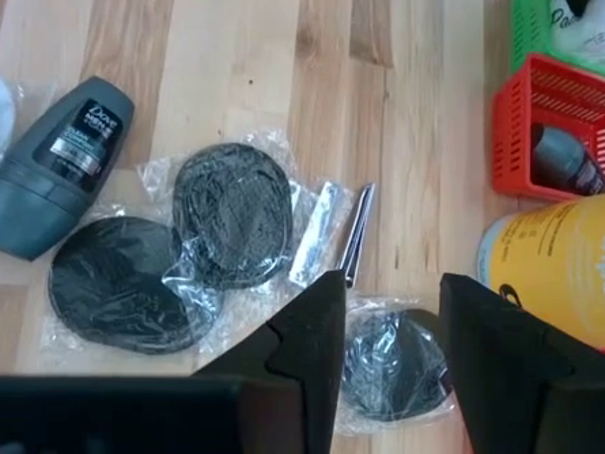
### Please report the left/right offset of the grey deodorant at pixel [53, 162] from the gripper. I need it in inches. A rough figure will do. Say it as you would aloud.
Left: six inches.

### Along the gripper's pointing direction, how far is the fingertip plane from the grey deodorant at pixel [53, 162]? I need it in inches. A rough figure will do. Say it as you would aloud.
Five inches.

